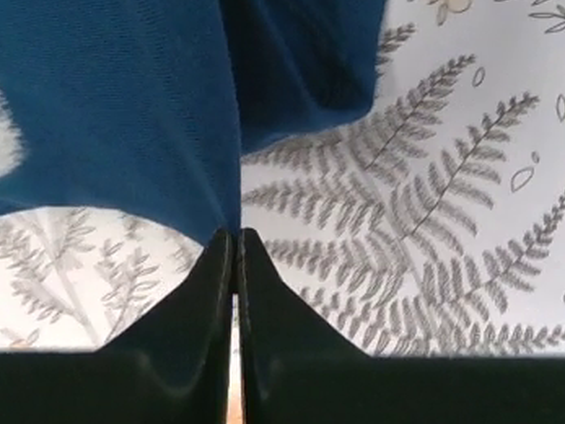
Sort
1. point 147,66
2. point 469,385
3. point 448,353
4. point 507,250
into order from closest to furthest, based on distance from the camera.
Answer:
point 469,385, point 147,66, point 507,250, point 448,353

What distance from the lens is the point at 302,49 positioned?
176mm

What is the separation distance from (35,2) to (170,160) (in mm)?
58

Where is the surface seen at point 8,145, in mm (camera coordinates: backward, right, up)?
(-201, -89, 21)

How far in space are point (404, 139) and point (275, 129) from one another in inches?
1.46

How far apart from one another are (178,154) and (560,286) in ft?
0.39

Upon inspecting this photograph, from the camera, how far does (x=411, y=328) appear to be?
0.21 meters

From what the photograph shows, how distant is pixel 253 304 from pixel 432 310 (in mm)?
122

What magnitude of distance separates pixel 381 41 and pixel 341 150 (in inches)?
1.36

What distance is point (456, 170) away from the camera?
185 mm

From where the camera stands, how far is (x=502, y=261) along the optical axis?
0.639 ft

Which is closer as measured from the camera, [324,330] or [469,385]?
[469,385]

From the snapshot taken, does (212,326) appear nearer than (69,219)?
Yes

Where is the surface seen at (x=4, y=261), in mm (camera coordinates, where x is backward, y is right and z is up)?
(-242, -108, -19)

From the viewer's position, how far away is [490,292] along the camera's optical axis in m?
0.20

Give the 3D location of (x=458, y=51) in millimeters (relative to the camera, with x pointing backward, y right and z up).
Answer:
(-170, 47, 43)

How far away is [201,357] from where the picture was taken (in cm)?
7.7

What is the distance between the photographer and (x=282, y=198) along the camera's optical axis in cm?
20.2

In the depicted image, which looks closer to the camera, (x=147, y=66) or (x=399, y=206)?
(x=147, y=66)

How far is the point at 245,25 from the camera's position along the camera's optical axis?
17.2 centimetres

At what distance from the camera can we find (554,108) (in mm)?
171

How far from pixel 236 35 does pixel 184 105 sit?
0.03 m

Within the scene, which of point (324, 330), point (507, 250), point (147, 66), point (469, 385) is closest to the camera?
point (469, 385)
